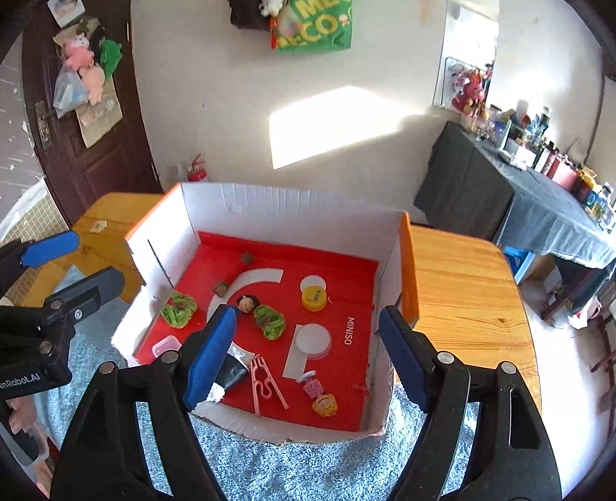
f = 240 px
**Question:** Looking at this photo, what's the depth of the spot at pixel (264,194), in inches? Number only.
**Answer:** 10.6

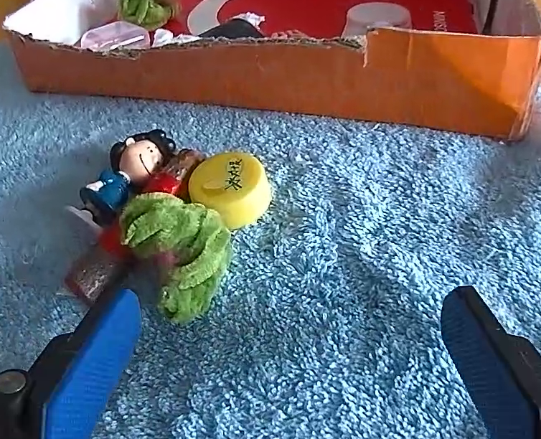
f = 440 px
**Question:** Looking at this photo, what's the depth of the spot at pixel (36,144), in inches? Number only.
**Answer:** 8.1

